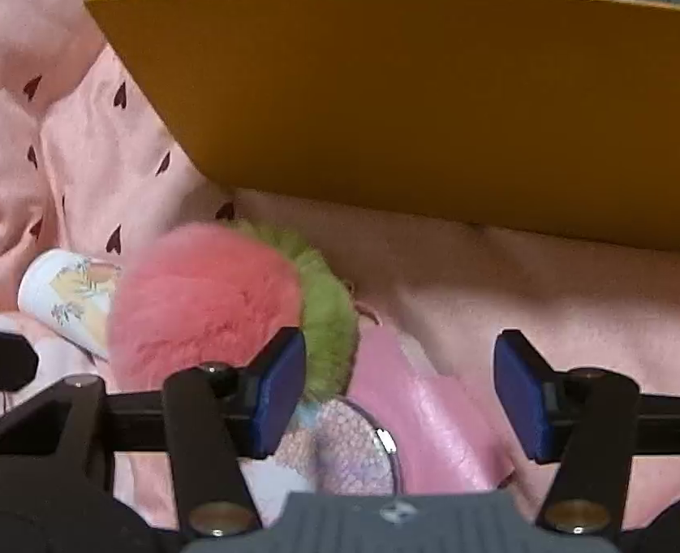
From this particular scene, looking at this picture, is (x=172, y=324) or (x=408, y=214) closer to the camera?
(x=172, y=324)

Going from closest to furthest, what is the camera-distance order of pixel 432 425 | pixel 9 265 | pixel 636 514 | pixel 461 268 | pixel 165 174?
1. pixel 636 514
2. pixel 432 425
3. pixel 461 268
4. pixel 9 265
5. pixel 165 174

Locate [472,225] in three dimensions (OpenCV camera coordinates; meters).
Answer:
(0.053, -0.020, 0.241)

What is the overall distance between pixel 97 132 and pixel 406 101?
20.7 centimetres

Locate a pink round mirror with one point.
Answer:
(363,444)

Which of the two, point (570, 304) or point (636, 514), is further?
point (570, 304)

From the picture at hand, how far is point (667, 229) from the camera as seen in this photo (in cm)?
19.6

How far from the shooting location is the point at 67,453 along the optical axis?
2.83 inches

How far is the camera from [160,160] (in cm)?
31.2

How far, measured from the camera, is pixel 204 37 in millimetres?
193

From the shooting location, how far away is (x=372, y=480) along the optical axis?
0.624 feet

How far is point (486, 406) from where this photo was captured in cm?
20.1

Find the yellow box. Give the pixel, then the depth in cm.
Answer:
[534,131], 17.9 cm

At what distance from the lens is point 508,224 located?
232 mm

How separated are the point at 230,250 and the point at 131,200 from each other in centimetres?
11.8

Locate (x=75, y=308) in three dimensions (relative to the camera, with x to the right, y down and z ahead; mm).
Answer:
(-119, 17, 255)

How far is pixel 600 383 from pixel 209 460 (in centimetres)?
6.4

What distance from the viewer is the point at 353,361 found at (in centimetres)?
22.1

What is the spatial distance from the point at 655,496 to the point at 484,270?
10.6cm
